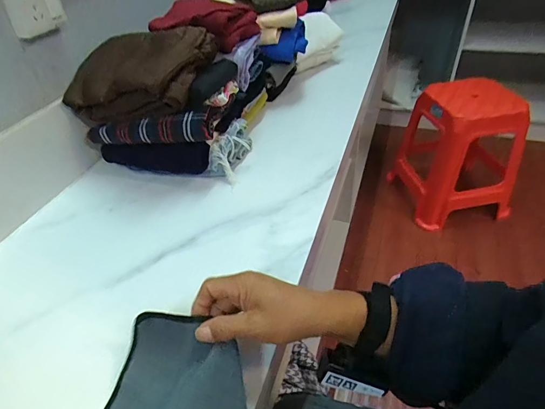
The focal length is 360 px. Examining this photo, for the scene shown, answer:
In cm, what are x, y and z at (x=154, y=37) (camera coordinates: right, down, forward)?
(-21.6, -30.4, 66.5)

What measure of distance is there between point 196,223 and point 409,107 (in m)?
2.033

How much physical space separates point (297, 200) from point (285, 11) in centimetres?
46.2

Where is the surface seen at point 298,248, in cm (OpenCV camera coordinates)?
(3.9, 6.7, 55.2)

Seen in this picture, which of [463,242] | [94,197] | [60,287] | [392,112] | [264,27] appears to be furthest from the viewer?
[392,112]

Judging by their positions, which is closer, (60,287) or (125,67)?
(60,287)

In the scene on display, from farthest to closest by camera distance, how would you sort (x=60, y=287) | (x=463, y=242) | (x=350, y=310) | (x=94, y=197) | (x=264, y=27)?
1. (x=463, y=242)
2. (x=264, y=27)
3. (x=94, y=197)
4. (x=60, y=287)
5. (x=350, y=310)

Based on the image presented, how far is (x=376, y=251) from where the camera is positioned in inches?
65.57

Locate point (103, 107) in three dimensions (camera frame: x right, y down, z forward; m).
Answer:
(-0.299, -0.171, 0.644)

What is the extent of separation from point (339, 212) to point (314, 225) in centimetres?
95.4

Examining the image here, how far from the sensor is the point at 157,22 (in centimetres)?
75.8

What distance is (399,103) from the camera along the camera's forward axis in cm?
222.3

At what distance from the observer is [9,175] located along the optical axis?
1.955ft

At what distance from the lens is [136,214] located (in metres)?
0.642

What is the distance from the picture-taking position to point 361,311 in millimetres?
366

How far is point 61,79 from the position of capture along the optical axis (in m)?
0.669

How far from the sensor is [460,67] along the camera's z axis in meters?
2.038

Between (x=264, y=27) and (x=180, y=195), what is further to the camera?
(x=264, y=27)

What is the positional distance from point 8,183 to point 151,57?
0.313m

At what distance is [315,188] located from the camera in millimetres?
659

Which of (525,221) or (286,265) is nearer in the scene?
(286,265)

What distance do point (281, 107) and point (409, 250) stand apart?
1.038m

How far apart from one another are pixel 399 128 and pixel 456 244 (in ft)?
3.195
